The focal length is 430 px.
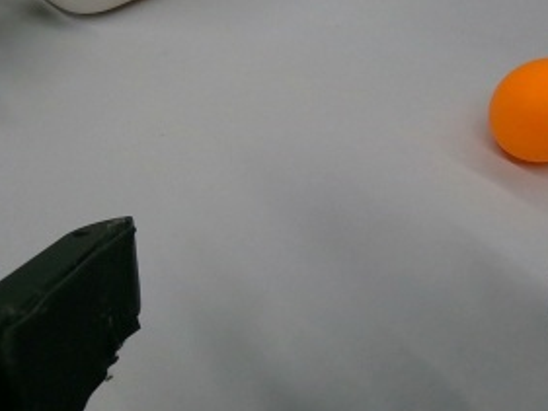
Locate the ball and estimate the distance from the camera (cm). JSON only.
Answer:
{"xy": [547, 110], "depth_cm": 14.5}

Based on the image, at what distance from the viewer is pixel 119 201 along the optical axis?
18.6 cm

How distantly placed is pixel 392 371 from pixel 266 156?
4.09 inches

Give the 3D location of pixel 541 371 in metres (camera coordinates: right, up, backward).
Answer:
(0.078, -0.048, -0.118)

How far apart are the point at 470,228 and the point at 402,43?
0.416 feet

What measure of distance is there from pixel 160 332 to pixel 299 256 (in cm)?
5.4

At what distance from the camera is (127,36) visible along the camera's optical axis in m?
0.277

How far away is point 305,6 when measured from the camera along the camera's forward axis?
0.271m

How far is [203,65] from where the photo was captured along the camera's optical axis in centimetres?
24.3

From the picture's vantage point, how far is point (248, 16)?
0.896ft

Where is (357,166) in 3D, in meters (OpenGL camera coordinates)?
(0.036, 0.017, -0.179)

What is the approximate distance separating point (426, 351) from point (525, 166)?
91 mm

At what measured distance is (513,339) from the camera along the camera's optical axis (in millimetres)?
125

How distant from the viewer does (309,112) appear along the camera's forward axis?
205mm

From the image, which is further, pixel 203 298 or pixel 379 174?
pixel 379 174

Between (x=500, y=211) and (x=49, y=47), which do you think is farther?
(x=49, y=47)

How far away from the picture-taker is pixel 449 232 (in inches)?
5.96

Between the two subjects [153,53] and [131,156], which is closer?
[131,156]
